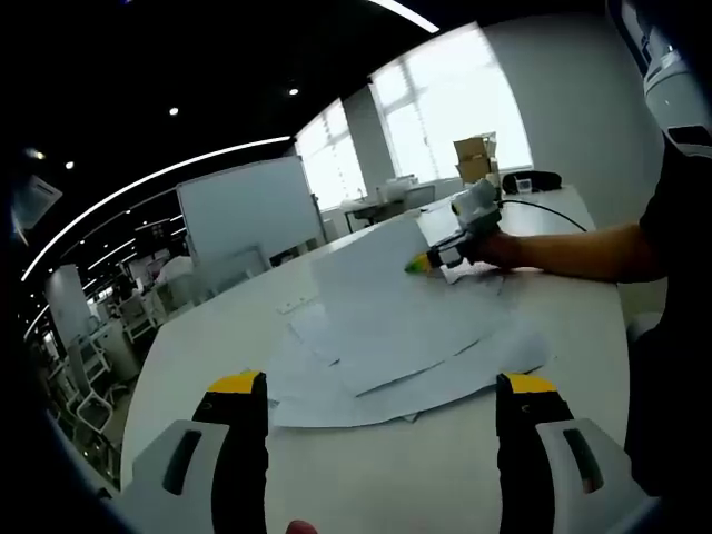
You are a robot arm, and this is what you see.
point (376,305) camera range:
40.1 cm
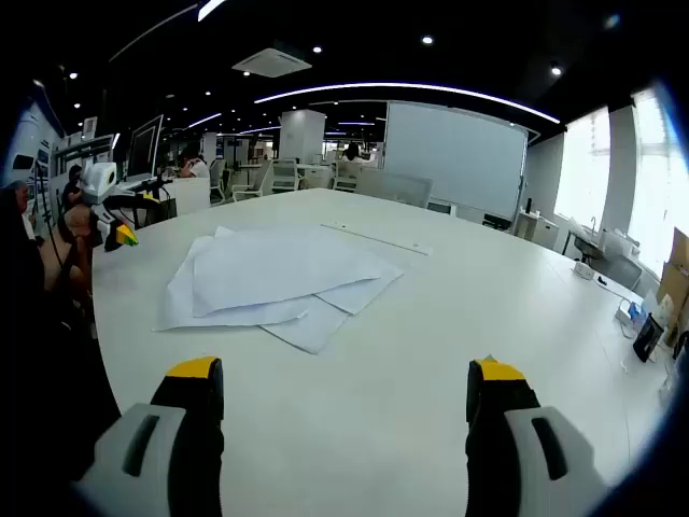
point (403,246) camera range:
52.5 cm
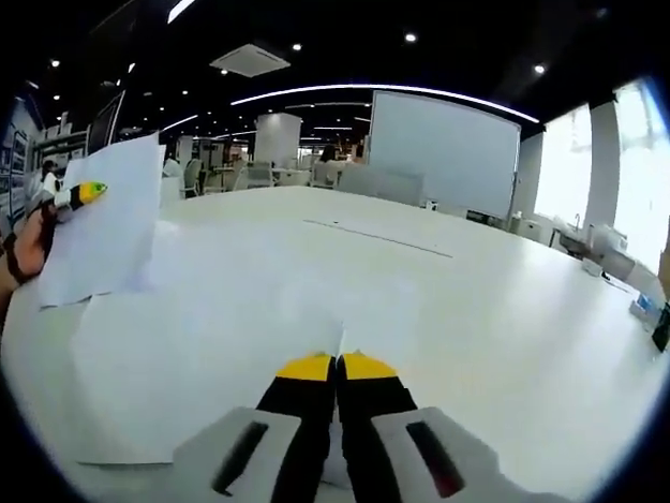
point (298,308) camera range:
18.4 cm
